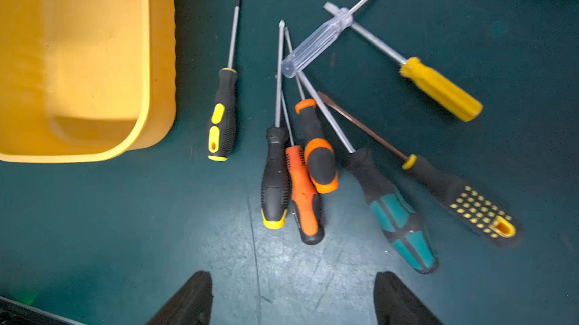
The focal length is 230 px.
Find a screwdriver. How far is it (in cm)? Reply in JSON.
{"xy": [455, 100], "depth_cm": 18.5}
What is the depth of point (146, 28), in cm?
17.4
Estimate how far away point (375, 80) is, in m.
0.215
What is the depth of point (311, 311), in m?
0.222
